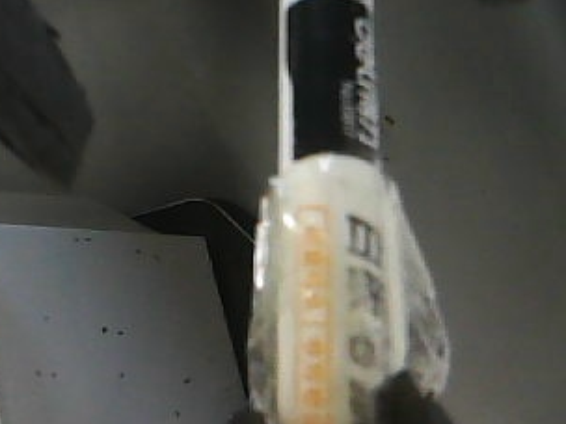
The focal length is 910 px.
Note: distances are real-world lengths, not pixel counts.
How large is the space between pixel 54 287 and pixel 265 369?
590 millimetres

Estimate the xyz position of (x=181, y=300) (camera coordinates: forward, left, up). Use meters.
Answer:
(0.857, 0.094, -0.082)

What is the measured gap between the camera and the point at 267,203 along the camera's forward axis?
131 mm

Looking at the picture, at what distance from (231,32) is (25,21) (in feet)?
3.61

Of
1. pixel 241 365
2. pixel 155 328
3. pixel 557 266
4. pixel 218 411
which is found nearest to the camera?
pixel 155 328

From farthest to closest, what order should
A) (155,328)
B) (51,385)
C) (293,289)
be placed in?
1. (155,328)
2. (51,385)
3. (293,289)

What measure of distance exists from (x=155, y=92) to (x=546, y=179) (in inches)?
20.24

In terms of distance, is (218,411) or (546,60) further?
(546,60)

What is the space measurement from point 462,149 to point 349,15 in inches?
40.13

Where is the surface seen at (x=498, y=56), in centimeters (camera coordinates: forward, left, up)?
(115.6, -27.2, 19.7)

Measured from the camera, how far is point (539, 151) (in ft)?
3.66

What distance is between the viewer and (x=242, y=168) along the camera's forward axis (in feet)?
3.85

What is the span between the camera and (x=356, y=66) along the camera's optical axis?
135 millimetres

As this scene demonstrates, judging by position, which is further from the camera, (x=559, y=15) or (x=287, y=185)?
(x=559, y=15)

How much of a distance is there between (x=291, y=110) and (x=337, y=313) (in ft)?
0.11

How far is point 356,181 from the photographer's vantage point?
12.6cm

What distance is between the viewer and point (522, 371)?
105.2cm

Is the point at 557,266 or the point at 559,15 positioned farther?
the point at 559,15

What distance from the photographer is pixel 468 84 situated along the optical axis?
1.15 metres

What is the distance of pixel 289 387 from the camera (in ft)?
0.37

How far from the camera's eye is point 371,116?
0.13 m

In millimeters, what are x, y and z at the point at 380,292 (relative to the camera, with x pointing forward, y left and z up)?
(120, -13, -11)
